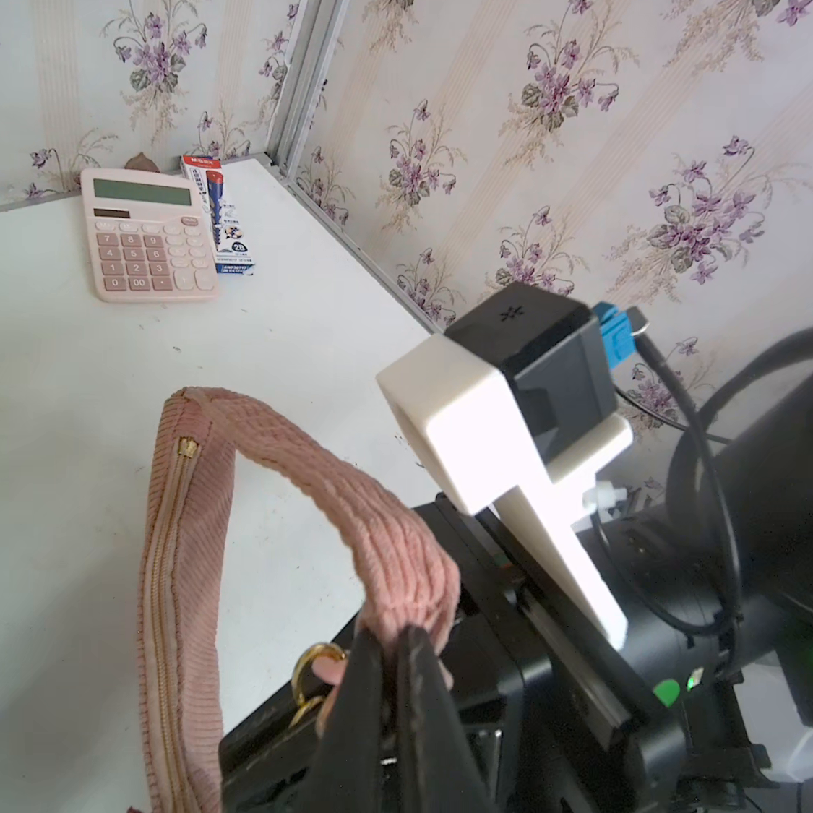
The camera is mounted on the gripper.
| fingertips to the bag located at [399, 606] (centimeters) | 1.0 |
